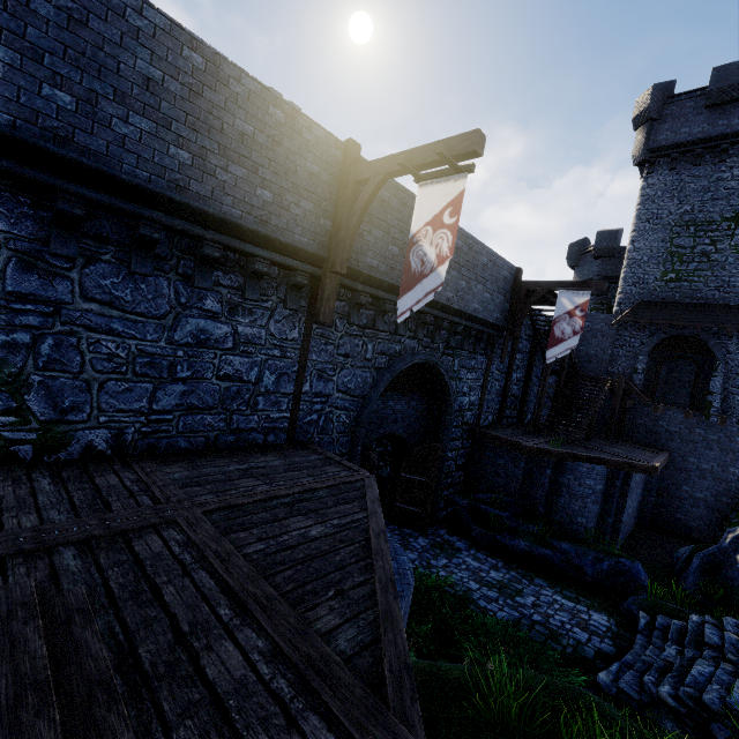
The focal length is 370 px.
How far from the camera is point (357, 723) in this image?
8.43 ft

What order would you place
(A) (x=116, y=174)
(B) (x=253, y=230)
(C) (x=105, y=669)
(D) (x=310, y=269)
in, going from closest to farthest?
(C) (x=105, y=669) → (A) (x=116, y=174) → (B) (x=253, y=230) → (D) (x=310, y=269)

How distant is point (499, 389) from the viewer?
17328mm

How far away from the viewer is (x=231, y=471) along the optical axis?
6660 mm

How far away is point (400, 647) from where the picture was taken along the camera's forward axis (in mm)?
3334

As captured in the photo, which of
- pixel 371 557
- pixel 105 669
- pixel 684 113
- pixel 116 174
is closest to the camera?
pixel 105 669

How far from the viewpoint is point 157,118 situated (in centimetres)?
561

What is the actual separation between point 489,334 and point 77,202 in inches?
523

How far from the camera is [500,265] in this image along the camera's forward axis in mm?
14391

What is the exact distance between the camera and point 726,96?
18531 mm

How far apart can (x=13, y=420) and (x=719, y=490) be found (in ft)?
86.1

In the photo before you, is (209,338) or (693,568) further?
(693,568)

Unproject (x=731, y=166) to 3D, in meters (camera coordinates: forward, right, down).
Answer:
(18.78, 18.40, -10.30)

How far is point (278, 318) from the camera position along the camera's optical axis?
8250 mm

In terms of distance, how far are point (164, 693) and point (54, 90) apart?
6787 mm

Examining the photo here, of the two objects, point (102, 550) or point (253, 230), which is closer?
point (102, 550)

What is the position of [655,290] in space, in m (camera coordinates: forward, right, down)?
(20.52, 15.87, -4.39)

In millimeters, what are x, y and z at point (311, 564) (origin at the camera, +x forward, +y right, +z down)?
(4379, -691, 2306)

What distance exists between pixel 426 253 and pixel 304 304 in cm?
316

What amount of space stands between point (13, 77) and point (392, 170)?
547 cm

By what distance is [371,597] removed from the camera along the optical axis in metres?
3.97

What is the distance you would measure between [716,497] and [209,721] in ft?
79.8

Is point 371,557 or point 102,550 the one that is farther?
point 371,557
